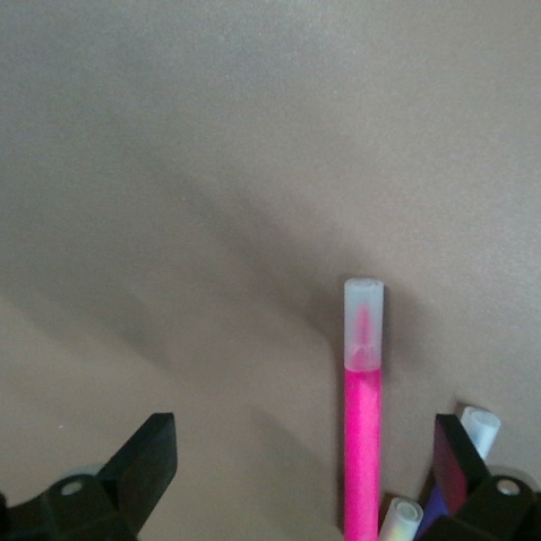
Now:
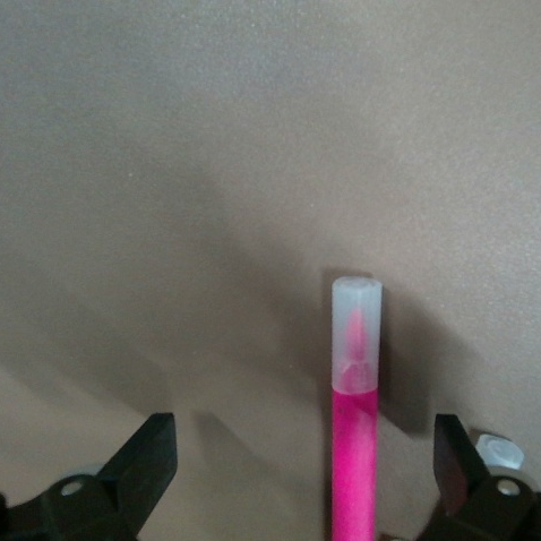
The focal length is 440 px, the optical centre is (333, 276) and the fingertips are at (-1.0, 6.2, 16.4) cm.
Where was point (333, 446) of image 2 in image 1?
[344, 416]
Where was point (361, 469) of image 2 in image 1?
[368, 436]
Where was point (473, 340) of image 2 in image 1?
[458, 329]
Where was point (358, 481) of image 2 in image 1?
[365, 448]
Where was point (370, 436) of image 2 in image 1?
[375, 406]
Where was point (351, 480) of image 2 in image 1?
[359, 447]
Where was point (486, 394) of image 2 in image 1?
[469, 373]
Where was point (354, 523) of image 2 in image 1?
[363, 487]
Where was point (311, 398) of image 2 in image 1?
[316, 365]
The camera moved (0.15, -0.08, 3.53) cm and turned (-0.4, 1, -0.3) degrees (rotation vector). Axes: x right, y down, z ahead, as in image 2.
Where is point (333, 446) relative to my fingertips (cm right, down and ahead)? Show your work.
In image 1: (344, 416)
Lens distortion: small
Corrected for the turn = (344, 416) rotated by (0.4, -1, 0.3) degrees = (336, 413)
Parallax in y = 413 - 446 = -33 px
Pixels from centre = 413 - 276 = 137 px
Depth = (focal length × move down - pixels from centre × move ahead) / parallax = (440 × (-0.08) - 137 × 3.53) / (-33) = (-35.2 - 483.61) / (-33) = -518.81 / (-33) = 15.7 cm
Right of the camera = (x - centre x) × depth / focal length = (333 - 333) × 15.7 / 440 = 0.0 cm
Down from the camera = (y - centre y) × depth / focal length = (446 - 276) × 15.7 / 440 = 6.1 cm
From the fingertips = (right, down, depth) - fingertips = (0.0, 6.1, 15.7) - (-1.0, 6.2, 16.4) = (1.0, -0.1, -0.7) cm
Between the fingers? yes
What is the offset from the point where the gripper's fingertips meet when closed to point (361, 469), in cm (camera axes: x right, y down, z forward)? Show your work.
In image 1: (368, 436)
Lens distortion: small
Corrected for the turn = (368, 436) rotated by (0.4, -1, 0.3) degrees = (359, 432)
Parallax in y = 432 - 469 = -37 px
Pixels from centre = 432 - 276 = 156 px
Depth = (focal length × move down - pixels from centre × move ahead) / parallax = (440 × (-0.08) - 156 × 3.53) / (-37) = (-35.2 - 550.68) / (-37) = -585.88 / (-37) = 15.8 cm
Right of the camera = (x - centre x) × depth / focal length = (361 - 333) × 15.8 / 440 = 1.0 cm
Down from the camera = (y - centre y) × depth / focal length = (469 - 276) × 15.8 / 440 = 6.9 cm
From the fingertips = (right, down, depth) - fingertips = (1.0, 6.9, 15.8) - (-1.0, 6.2, 16.4) = (2.0, 0.7, -0.6) cm
Between the fingers? maybe
